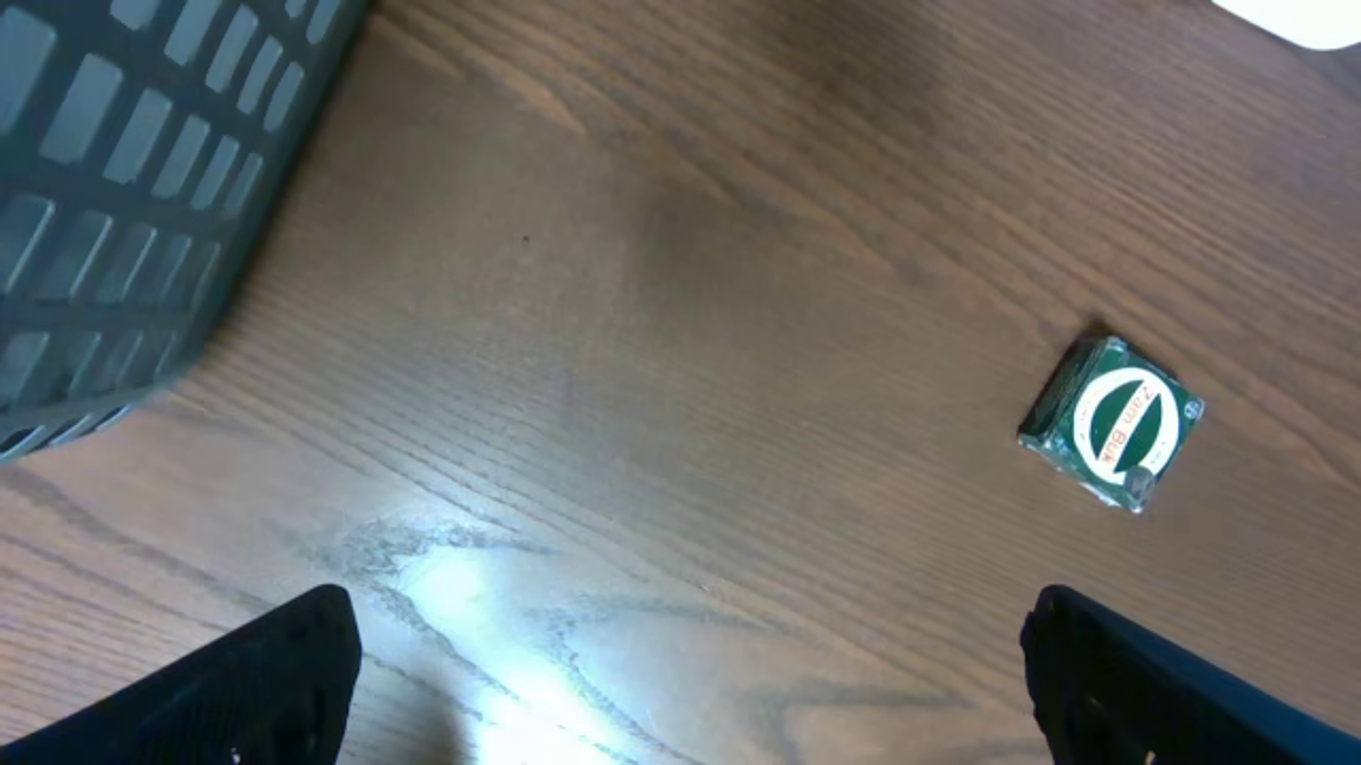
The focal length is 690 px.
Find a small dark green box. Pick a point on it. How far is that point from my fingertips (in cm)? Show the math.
Where the fingertips would meet: at (677, 629), depth: about 9.5 cm
Small dark green box: at (1113, 417), depth: about 32.7 cm
Forward = object depth - fingertip depth = 32.7 - 9.5 = 23.2 cm
Right of the fingertips: about 20.5 cm
Down from the fingertips: about -1.8 cm
Straight-line distance = sqrt(forward^2 + right^2 + down^2) = sqrt(23.2^2 + 20.5^2 + (-1.8)^2) = 31.0 cm
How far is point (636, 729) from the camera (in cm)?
33.0
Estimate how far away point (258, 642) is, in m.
0.075
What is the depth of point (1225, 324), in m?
0.361
